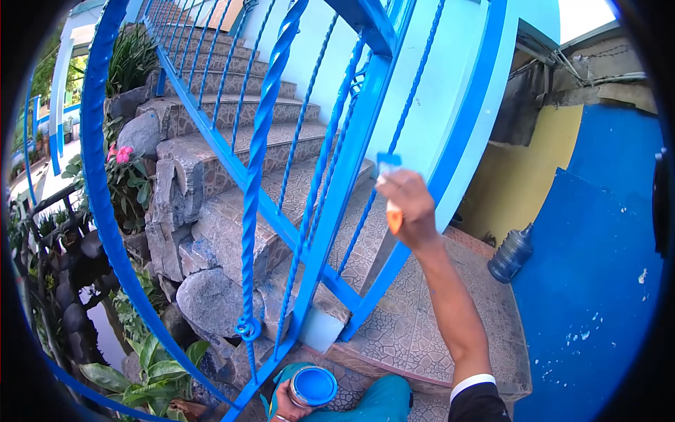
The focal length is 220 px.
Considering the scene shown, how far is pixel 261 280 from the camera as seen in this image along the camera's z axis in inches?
25.48

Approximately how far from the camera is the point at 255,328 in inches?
11.44

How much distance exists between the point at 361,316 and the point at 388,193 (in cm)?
46.4

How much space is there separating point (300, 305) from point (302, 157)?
897mm

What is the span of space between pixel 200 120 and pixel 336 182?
1.903 feet

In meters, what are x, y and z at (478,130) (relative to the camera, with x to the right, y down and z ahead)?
(1.060, -0.562, 1.333)

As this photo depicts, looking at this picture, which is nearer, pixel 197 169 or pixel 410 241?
pixel 410 241

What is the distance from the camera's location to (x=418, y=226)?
31.6 cm

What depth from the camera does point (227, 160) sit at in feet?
1.981

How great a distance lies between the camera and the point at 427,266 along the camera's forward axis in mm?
335

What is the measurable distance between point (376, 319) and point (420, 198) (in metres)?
0.711

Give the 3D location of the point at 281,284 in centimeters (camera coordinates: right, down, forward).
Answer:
(-19.5, 26.8, 67.1)

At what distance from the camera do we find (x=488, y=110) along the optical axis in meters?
1.260

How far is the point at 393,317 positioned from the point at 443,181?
71.5 centimetres

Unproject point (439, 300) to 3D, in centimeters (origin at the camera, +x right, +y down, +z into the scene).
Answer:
(17.6, 17.0, 32.5)

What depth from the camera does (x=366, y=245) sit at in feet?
3.297

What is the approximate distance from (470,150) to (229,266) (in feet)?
5.500

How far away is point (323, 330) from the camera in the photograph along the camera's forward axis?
66.6 centimetres

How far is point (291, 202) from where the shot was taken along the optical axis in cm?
84.7
